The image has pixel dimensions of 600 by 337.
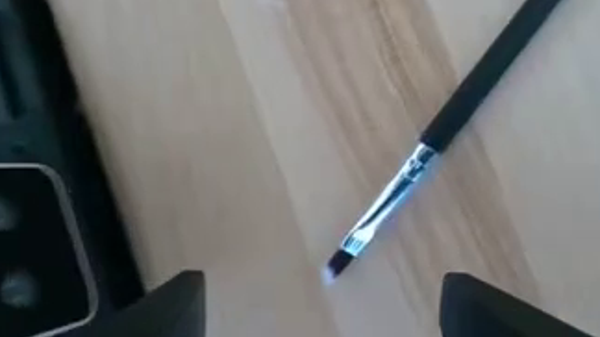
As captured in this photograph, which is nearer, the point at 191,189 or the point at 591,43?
the point at 591,43

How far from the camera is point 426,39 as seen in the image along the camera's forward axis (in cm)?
14.0

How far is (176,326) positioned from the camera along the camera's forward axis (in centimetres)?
8.2

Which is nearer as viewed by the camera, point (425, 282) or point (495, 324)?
point (495, 324)

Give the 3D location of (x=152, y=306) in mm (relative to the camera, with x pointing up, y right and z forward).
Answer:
(-20, -21, 85)

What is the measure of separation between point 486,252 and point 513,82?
1.50 inches

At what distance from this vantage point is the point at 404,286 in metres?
0.14

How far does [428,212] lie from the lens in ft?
0.46

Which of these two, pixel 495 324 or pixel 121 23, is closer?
pixel 495 324

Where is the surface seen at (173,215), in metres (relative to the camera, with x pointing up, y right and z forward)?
(-0.013, -0.034, 0.160)

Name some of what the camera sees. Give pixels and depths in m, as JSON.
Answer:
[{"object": "thin dark paintbrush", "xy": [512, 32], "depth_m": 0.133}]

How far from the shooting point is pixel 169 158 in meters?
0.16

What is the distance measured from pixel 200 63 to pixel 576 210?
9.6 centimetres

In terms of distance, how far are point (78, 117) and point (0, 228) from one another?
0.155 ft

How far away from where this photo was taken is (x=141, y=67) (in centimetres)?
16.3

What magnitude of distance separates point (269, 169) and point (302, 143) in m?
0.01

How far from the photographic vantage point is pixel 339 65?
146 mm

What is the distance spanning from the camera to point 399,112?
0.467 ft
